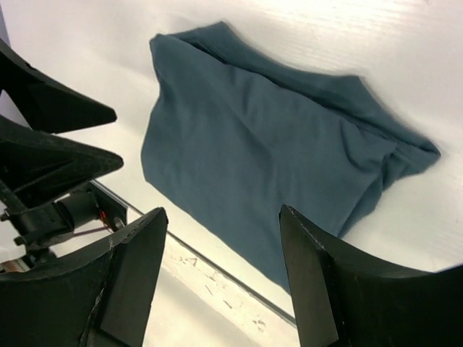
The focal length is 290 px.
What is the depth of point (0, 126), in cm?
17.7
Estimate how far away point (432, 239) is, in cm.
23.3
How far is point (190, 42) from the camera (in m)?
0.288
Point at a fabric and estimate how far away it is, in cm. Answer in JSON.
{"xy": [251, 135], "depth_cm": 25.9}
